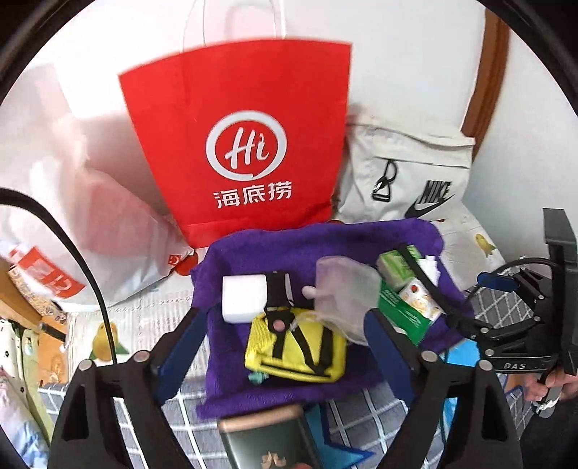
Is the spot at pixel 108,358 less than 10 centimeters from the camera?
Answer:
No.
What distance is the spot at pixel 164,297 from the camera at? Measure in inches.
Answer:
10.9 inches.
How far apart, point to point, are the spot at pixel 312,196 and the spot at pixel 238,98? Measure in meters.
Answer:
0.159 meters.
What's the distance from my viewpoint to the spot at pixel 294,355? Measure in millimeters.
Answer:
201 millimeters.
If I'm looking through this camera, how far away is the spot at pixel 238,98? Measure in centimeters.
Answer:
16.6 centimeters.
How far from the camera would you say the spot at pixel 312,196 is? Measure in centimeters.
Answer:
28.6 centimeters.
